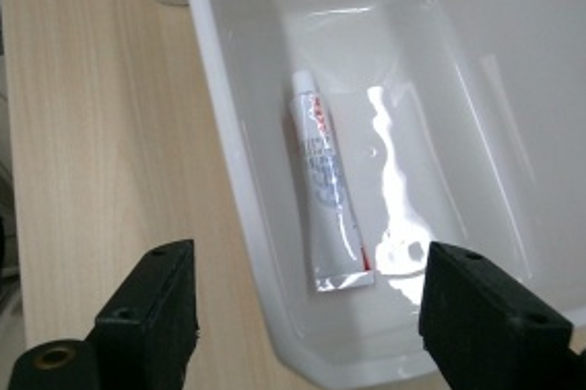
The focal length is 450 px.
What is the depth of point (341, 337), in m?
0.260
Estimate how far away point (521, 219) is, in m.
0.278
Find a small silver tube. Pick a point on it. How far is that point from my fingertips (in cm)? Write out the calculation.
Where the fingertips would meet: pixel (301, 265), depth ~ 11.2 cm
Small silver tube: pixel (329, 205), depth ~ 25.8 cm
Forward = object depth - fingertip depth = 25.8 - 11.2 = 14.6 cm
Right of the fingertips ~ 2.8 cm
Down from the fingertips ~ -2.6 cm
Distance = sqrt(forward**2 + right**2 + down**2) = sqrt(14.6**2 + 2.8**2 + (-2.6)**2) = 15.1 cm
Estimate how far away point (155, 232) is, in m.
0.272
